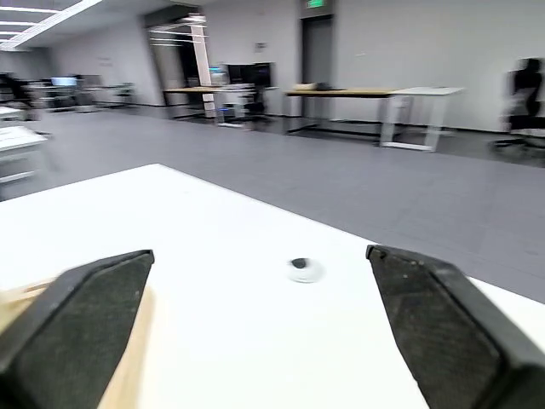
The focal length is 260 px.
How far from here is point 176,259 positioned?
1.229ft

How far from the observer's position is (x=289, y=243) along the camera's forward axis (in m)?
0.388

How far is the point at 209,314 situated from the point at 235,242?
0.138 meters

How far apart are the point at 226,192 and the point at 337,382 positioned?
0.423m

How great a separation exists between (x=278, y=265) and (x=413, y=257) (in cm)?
27.7

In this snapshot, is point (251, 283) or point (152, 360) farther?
point (251, 283)

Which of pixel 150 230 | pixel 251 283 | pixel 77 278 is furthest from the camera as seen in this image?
pixel 150 230

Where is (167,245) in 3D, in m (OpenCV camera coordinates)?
(-0.157, 0.028, 0.404)

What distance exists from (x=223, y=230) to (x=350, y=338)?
26.0 centimetres

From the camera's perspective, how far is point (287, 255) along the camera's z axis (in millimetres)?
365

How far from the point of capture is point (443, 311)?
61mm

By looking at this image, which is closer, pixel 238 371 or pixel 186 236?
pixel 238 371

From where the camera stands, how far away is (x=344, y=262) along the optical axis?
0.343 m

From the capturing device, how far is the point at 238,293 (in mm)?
310

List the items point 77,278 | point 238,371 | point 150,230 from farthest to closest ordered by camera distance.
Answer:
point 150,230
point 238,371
point 77,278

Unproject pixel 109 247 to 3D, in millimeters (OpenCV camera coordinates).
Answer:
(-251, 31, 411)

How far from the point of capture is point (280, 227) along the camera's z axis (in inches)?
16.70

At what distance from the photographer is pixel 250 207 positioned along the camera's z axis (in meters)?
0.493

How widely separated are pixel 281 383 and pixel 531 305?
0.269m

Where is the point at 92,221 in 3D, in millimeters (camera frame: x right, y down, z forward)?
(-329, -11, 487)

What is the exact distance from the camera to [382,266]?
3.53 inches

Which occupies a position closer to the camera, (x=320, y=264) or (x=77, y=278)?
(x=77, y=278)

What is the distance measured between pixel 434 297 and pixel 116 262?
0.088 metres
